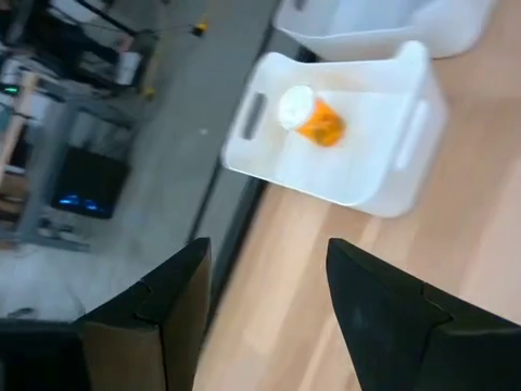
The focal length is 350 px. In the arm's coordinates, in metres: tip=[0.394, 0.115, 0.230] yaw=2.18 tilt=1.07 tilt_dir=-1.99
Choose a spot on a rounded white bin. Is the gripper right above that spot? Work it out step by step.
Rounded white bin: at (370, 150)
Where the gripper would land: (470, 335)
Offset right in the image ≈ -0.036 m
Offset up in the image ≈ 0.180 m
Image right, in the arm's axes = (cos(yaw), sin(yaw)) = (cos(2.18), sin(2.18)) = (-0.572, 0.820)
Image up, in the arm's axes = (-sin(yaw), cos(yaw)) = (-0.820, -0.572)
Move = offset right * image right + offset up * image up = -0.036 * (-0.572, 0.820) + 0.180 * (-0.820, -0.572) = (-0.127, -0.132) m
Target = tip + move = (0.394, 0.115) + (-0.127, -0.132) = (0.267, -0.017) m
Distance to move = sqrt((-0.127)^2 + (-0.132)^2) = 0.183 m
Lined up (within 0.02 m)? 0.183 >= 0.02, so no
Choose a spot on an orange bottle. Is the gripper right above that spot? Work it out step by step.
Orange bottle: at (312, 114)
Where the gripper would land: (470, 335)
Offset right in the image ≈ -0.062 m
Offset up in the image ≈ 0.202 m
Image right, in the arm's axes = (cos(yaw), sin(yaw)) = (cos(2.18), sin(2.18)) = (-0.572, 0.820)
Image up, in the arm's axes = (-sin(yaw), cos(yaw)) = (-0.820, -0.572)
Move = offset right * image right + offset up * image up = -0.062 * (-0.572, 0.820) + 0.202 * (-0.820, -0.572) = (-0.130, -0.166) m
Target = tip + move = (0.394, 0.115) + (-0.130, -0.166) = (0.264, -0.051) m
Distance to move = sqrt((-0.130)^2 + (-0.166)^2) = 0.211 m
Lined up (within 0.02 m)? 0.211 >= 0.02, so no
